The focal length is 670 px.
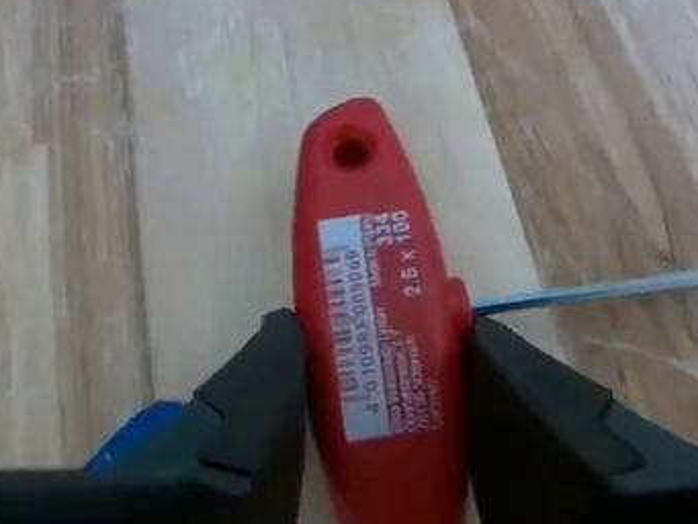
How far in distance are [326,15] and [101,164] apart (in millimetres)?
55

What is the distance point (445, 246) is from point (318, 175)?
0.03m

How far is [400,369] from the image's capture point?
0.313ft

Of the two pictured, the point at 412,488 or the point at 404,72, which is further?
the point at 404,72

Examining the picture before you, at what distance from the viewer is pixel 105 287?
0.405 ft

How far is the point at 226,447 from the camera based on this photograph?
65mm

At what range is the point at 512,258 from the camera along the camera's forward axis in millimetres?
116

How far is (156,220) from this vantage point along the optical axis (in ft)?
0.41

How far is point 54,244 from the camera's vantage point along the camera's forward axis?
0.417 ft

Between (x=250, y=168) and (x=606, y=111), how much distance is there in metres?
0.07

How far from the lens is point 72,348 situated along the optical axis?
121mm

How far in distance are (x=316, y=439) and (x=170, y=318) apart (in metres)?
0.04

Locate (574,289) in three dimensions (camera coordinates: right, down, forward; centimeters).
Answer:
(3.8, 0.5, 11.3)

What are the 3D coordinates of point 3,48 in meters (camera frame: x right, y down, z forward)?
(-0.078, -0.048, 0.142)

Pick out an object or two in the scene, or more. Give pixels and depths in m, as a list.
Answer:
- red T-handle (373, 351): 0.096 m

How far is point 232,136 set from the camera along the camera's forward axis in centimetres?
12.9

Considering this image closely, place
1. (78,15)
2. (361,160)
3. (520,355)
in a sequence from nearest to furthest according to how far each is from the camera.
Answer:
(520,355) → (361,160) → (78,15)
